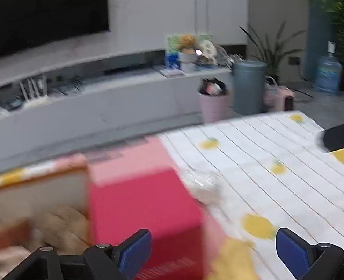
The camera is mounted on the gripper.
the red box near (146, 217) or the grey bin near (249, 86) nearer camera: the red box
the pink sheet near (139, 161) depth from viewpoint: 60 centimetres
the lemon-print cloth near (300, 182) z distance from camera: 47 centimetres
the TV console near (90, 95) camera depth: 167 centimetres
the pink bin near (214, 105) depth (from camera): 158 centimetres
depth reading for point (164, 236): 24 centimetres
